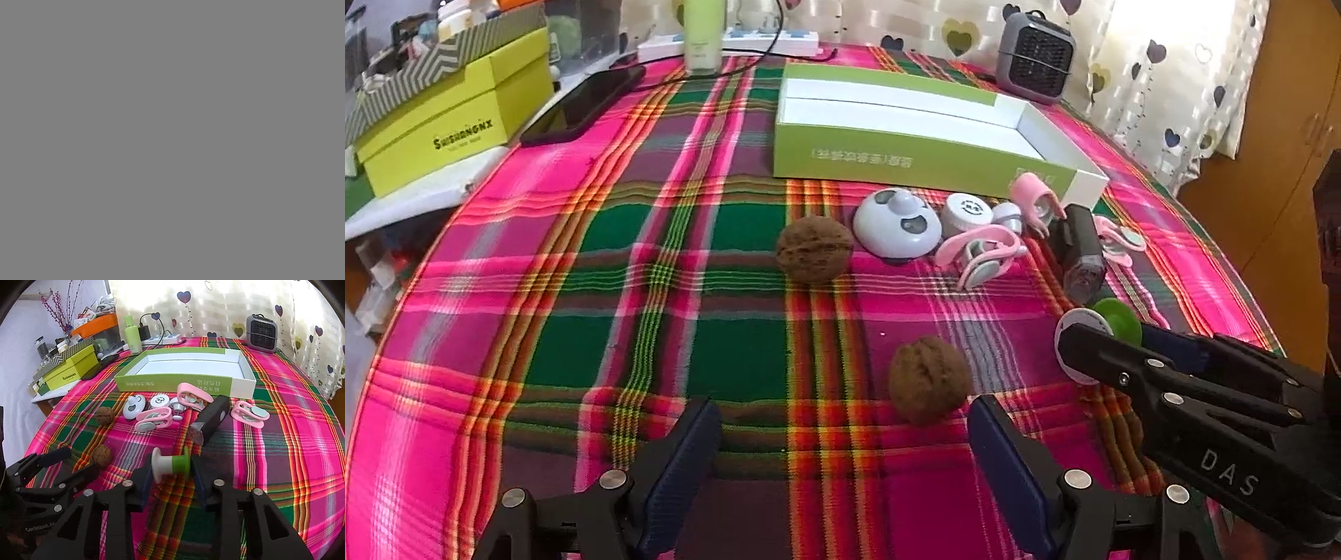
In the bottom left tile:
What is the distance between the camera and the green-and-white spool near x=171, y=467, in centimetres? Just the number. 10.8
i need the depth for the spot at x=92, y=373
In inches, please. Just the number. 14.1
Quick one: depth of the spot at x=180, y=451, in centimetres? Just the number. 14.2
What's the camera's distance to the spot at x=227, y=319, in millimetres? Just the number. 422
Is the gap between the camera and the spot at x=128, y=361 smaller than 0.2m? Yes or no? No
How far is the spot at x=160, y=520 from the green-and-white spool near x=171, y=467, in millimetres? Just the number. 51
